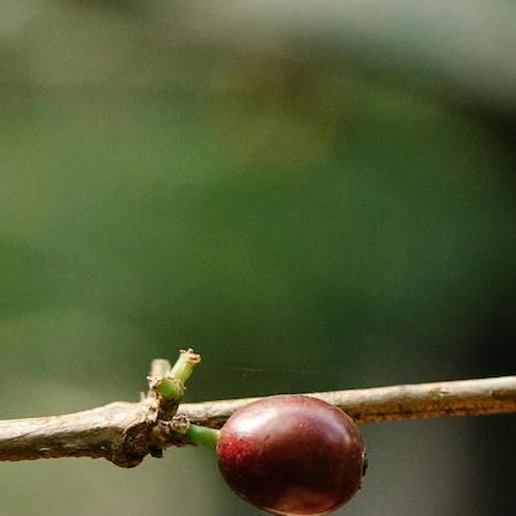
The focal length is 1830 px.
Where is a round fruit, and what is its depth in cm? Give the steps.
Location: (292, 456)
Endpoints: (216, 444), (364, 466)
Size in the image = √((364 − 216)² + (466 − 444)²) = 150 px
Real size ≈ 1.3 cm
Distance = focal length × real size ÷ size in the image = 1830 × 1.3 ÷ 150 = 15.9 cm
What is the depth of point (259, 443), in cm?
16.3
